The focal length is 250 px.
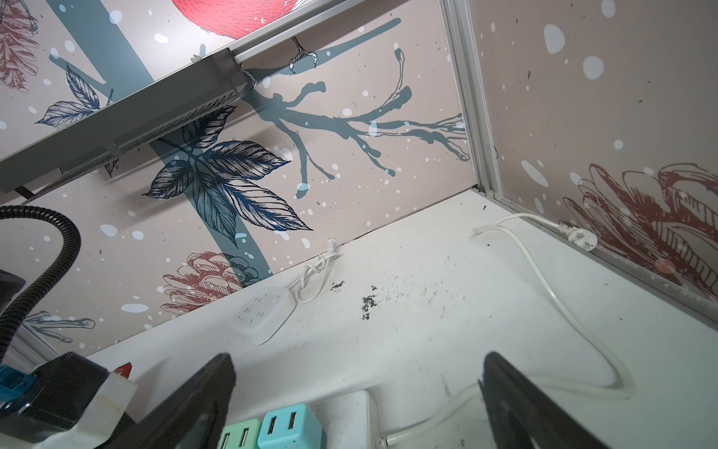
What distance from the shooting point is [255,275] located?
65.4cm

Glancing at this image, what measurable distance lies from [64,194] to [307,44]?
61.2cm

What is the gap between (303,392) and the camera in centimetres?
30.9

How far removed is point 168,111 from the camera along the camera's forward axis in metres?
0.37

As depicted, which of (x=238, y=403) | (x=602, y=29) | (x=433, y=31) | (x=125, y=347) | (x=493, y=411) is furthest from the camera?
(x=125, y=347)

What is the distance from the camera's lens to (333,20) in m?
0.48

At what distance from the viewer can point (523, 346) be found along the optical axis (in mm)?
252

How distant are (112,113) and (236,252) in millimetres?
353

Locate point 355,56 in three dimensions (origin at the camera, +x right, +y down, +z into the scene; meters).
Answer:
(-0.005, -0.308, 0.505)

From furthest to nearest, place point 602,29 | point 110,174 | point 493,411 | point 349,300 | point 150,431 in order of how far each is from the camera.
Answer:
point 110,174 > point 349,300 > point 602,29 > point 493,411 > point 150,431

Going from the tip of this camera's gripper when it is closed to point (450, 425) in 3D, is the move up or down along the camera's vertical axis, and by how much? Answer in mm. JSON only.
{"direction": "down", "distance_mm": 119}

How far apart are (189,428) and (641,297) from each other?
1.214ft

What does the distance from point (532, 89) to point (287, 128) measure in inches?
17.51

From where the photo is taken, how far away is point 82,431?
137mm

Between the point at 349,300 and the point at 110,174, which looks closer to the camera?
the point at 349,300

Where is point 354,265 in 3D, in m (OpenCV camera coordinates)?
(-0.007, 0.083, 0.503)

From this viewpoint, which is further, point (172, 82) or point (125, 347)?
point (125, 347)

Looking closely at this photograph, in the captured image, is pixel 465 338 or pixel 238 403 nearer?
pixel 465 338

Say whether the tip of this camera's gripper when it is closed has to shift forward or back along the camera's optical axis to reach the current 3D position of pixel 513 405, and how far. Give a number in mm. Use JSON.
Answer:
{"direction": "back", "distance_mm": 20}

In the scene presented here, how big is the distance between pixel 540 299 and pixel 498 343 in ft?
0.24

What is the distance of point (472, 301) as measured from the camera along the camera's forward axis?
1.055 feet

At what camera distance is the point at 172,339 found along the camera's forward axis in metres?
0.54

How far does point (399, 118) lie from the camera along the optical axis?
0.55 meters

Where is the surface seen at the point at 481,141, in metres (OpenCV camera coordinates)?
(0.271, -0.163, 0.555)

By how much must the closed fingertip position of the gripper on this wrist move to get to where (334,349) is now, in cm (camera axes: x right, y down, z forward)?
(-3.1, 11.5, 25.1)

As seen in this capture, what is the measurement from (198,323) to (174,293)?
0.524 feet

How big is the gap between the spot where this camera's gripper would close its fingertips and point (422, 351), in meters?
0.23
